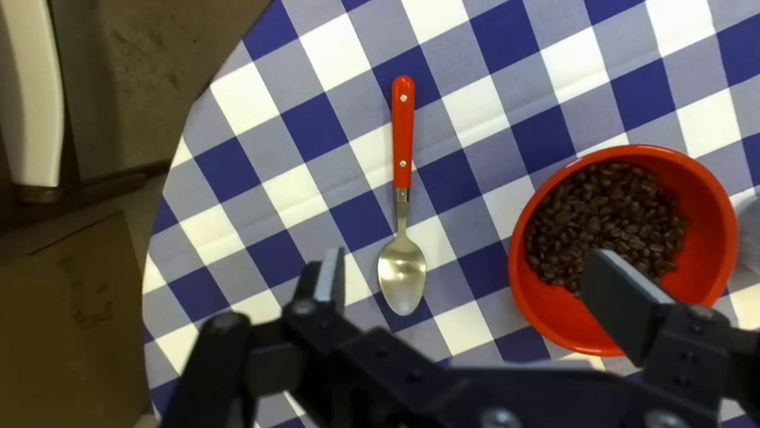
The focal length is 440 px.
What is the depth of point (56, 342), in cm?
87.1
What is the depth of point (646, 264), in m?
0.345
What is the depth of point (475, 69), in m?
0.334
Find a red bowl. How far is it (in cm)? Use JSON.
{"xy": [555, 312], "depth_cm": 35.4}
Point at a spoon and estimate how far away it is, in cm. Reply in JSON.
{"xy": [402, 269], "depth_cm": 37.5}
